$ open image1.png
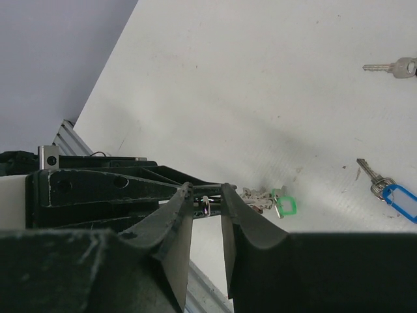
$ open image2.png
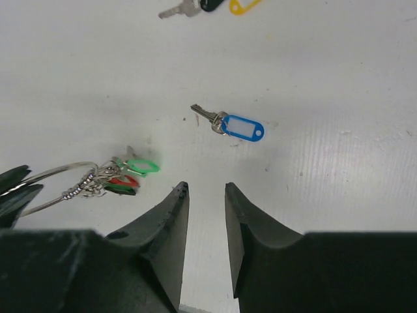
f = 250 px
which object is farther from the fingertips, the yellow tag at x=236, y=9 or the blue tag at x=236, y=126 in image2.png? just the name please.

The yellow tag

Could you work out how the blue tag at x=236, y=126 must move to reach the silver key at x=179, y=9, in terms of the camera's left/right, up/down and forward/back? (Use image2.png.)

Left by 6.7 centimeters; up by 14.0 centimeters; forward by 1.0 centimeters

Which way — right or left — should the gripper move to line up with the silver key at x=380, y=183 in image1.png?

Right

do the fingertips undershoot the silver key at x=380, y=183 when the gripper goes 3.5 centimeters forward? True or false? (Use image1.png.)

True

